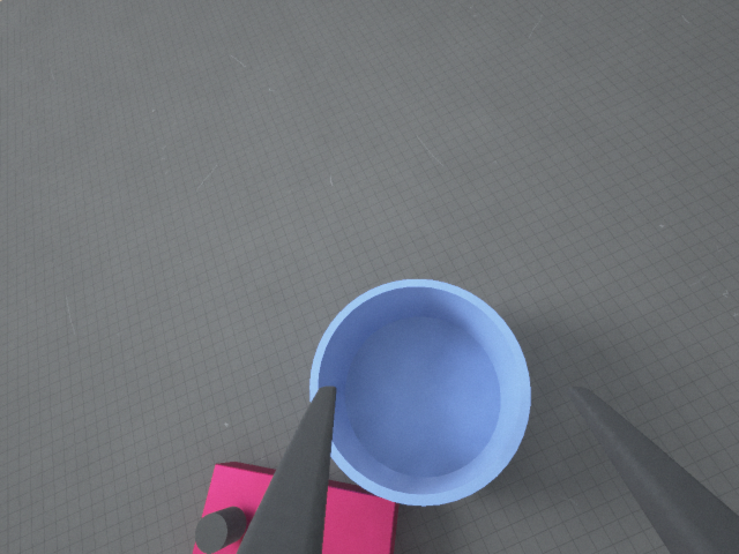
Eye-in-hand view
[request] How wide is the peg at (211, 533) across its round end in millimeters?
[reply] 17 millimeters.
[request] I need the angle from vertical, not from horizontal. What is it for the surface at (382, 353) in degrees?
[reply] 90°.
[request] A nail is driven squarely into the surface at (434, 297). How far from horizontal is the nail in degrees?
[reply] 3°.
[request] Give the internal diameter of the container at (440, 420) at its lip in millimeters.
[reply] 97 millimeters.
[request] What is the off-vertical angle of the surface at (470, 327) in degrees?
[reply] 3°.
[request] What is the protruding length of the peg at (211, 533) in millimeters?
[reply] 20 millimeters.
